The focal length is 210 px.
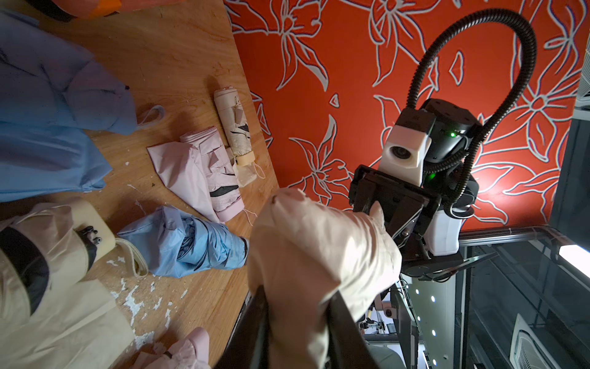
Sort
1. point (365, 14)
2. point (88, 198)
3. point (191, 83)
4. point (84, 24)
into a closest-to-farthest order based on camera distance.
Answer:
point (88, 198) → point (84, 24) → point (191, 83) → point (365, 14)

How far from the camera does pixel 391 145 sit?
0.207 metres

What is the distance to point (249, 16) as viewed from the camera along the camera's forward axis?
653 mm

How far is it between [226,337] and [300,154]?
0.571 meters

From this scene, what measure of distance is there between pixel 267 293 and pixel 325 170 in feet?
2.419

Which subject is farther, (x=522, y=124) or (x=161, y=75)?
(x=522, y=124)

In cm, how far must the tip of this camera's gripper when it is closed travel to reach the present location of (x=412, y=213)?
19.4

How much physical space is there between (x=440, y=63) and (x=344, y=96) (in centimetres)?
29.0

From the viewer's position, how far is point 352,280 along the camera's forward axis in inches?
3.38

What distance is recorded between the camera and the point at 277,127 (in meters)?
0.770

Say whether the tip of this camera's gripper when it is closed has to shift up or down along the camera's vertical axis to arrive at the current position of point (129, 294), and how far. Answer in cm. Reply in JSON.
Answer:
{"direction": "down", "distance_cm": 6.9}

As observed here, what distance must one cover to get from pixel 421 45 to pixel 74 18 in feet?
2.461

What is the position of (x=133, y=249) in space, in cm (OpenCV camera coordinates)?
(-17.8, 7.2, 22.3)

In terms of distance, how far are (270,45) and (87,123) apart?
2.005ft

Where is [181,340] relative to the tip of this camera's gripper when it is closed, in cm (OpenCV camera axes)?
(-14.0, 13.0, 15.1)

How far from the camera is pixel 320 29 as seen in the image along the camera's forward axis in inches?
25.08

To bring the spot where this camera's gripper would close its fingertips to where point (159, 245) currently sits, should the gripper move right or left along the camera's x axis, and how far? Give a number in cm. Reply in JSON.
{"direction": "left", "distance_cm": 15.0}

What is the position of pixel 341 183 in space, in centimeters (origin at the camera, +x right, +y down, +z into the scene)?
(17.1, 1.7, 81.5)

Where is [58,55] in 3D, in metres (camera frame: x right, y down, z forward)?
(-0.196, -0.094, 0.168)

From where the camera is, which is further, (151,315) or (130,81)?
(130,81)

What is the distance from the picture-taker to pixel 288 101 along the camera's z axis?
73.1 cm

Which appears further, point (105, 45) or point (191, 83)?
point (191, 83)

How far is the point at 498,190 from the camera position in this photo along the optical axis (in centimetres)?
73.0

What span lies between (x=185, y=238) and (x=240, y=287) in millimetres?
217

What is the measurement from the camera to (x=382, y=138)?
728 millimetres

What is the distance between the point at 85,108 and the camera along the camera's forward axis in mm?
183

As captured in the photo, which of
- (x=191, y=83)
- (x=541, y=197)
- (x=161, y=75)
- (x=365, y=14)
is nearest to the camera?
(x=161, y=75)
